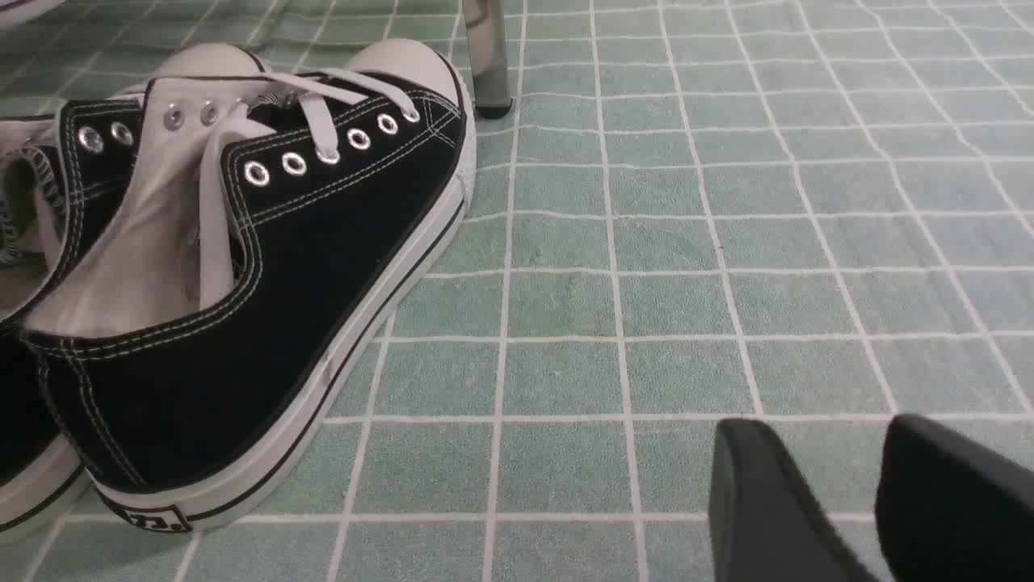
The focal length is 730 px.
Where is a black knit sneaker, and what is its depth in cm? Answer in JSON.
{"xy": [281, 229], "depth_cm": 27.2}
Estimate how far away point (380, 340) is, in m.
0.311
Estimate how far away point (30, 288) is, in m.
0.276
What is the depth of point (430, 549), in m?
0.245
